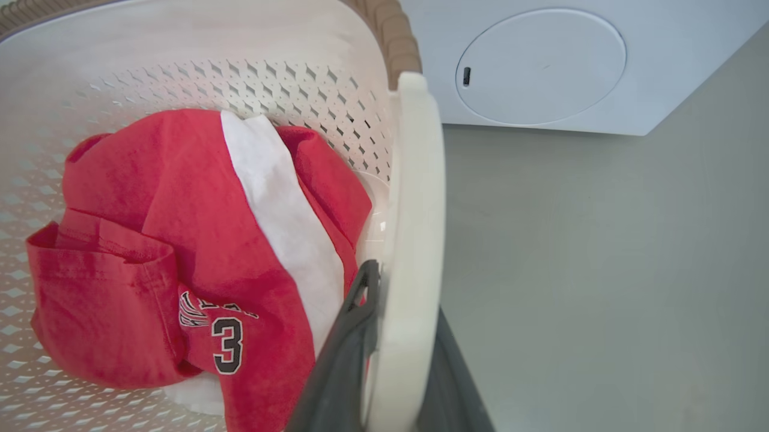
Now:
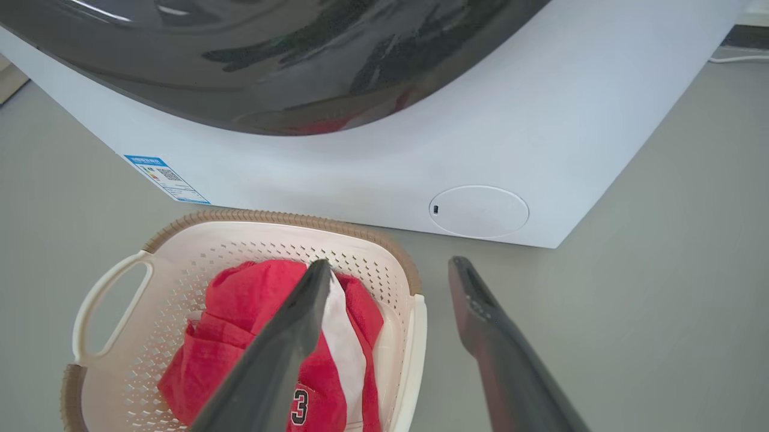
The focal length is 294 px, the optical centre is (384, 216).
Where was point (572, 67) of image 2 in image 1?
out of view
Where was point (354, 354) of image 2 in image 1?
[320, 255]
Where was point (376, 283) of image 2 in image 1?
[350, 134]
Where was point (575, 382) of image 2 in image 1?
[693, 279]
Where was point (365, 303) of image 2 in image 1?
[336, 175]
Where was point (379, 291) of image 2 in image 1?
[360, 152]
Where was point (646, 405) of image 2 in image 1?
out of view
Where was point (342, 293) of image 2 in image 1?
[288, 155]
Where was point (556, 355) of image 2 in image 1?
[661, 240]
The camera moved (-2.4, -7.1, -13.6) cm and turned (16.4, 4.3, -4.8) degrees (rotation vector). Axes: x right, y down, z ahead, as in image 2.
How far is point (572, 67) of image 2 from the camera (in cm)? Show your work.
Match in image 1: out of view, so can't triangulate
Estimated depth ≈ 16.1 cm
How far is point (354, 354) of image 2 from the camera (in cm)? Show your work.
Match in image 1: (320, 255)
Lens distortion: small
Corrected for the turn = (320, 255) rotated by (-16.4, -4.3, 4.8) degrees = (283, 341)
Shift in x = 283 - 354 = -71 px
Pixels from centre = 283 - 384 = -101 px
Depth = (focal length × move right - pixels from centre × move ahead) / shift = (294 × (-2.4) - (-101) × (-13.6)) / (-71) = (-705.6 - 1373.6) / (-71) = -2079.2 / (-71) = 29.3 cm
